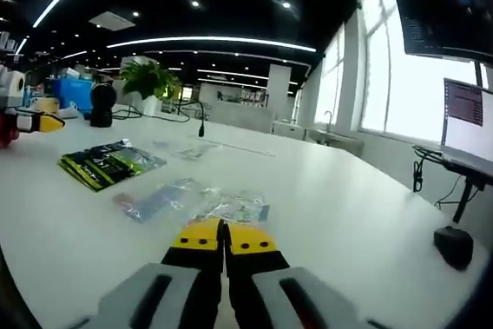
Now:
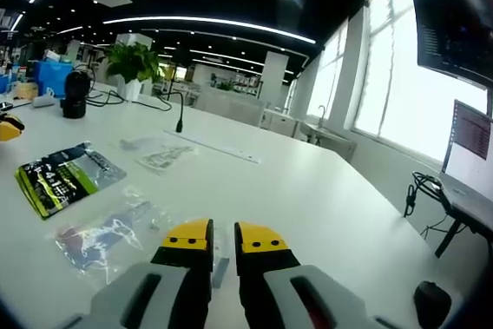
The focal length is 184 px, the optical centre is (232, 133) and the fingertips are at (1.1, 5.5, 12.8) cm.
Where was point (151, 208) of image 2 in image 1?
[193, 183]
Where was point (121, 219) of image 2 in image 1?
[167, 191]
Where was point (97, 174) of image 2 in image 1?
[140, 161]
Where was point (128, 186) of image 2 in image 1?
[169, 170]
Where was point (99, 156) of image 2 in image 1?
[138, 150]
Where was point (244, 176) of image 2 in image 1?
[265, 164]
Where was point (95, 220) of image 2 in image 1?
[146, 191]
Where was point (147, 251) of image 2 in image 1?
[191, 215]
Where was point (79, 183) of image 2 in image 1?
[126, 166]
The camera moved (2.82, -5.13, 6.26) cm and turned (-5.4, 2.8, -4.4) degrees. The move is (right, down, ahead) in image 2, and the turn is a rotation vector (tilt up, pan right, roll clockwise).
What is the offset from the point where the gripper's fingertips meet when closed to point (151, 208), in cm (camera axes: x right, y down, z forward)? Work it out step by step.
In image 1: (193, 183)
Lens distortion: too large to triangulate
Depth: about 20.4 cm
Right of the camera: about -10.3 cm
Down from the camera: about 9.6 cm
Offset = (right, down, depth) - fingertips = (-10.3, 9.6, 20.4) - (1.1, 5.5, 12.8) = (-11.4, 4.1, 7.6) cm
Between the fingers? no
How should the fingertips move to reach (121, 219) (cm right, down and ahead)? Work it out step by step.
In image 1: (167, 191)
Lens distortion: too large to triangulate
Depth: about 16.6 cm
Right of the camera: about -12.7 cm
Down from the camera: about 9.9 cm
Offset = (right, down, depth) - fingertips = (-12.7, 9.9, 16.6) - (1.1, 5.5, 12.8) = (-13.8, 4.4, 3.8) cm
Between the fingers? no
